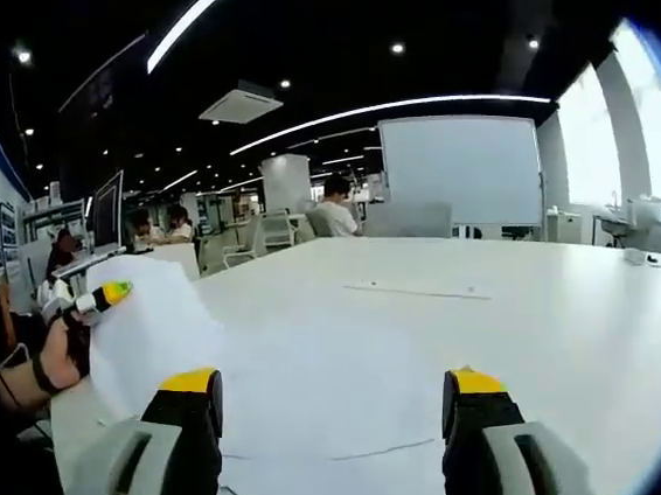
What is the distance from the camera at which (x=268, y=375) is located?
0.771ft

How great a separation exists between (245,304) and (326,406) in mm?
314

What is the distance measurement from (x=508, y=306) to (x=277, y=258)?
72.6cm

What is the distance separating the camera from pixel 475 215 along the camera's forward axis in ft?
3.645

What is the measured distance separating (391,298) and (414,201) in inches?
36.69

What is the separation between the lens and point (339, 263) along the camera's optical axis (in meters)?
0.692

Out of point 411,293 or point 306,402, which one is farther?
point 411,293

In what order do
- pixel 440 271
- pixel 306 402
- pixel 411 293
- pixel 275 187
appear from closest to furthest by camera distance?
1. pixel 306 402
2. pixel 411 293
3. pixel 440 271
4. pixel 275 187

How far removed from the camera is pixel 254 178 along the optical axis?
5.135 m

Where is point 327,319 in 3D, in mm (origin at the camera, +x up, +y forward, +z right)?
(-109, 362, -5)

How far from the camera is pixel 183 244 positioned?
1.893m

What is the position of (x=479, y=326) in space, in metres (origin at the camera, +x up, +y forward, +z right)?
(-0.103, 0.275, 0.201)

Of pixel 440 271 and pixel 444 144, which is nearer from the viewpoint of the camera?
pixel 440 271

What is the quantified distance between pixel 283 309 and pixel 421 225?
0.839 m

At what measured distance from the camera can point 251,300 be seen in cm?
46.9

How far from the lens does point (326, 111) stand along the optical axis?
13.480 ft

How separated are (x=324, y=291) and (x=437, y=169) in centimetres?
99.4

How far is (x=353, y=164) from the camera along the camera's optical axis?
536.0 cm

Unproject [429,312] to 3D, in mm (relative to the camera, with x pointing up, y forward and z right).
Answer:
(-97, 342, 150)

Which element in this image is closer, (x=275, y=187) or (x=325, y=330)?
(x=325, y=330)

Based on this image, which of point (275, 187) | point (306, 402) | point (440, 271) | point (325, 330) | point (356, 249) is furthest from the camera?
point (275, 187)

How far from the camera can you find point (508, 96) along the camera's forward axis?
263.7 cm

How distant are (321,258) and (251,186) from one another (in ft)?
16.074
